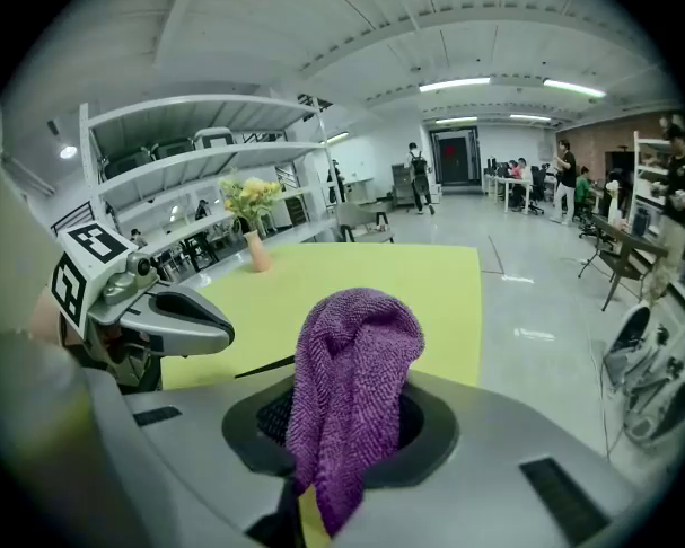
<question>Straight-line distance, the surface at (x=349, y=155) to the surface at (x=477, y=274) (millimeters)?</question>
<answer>5696 millimeters</answer>
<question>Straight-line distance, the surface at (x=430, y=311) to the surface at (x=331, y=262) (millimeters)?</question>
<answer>303 millimeters</answer>
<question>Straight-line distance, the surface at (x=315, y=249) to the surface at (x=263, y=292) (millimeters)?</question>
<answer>256 millimeters</answer>
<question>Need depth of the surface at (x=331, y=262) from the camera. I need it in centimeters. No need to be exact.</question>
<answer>47 centimeters</answer>
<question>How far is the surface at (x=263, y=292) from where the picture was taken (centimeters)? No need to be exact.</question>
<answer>41 centimeters</answer>
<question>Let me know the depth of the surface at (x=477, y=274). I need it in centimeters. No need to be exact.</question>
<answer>28 centimeters</answer>
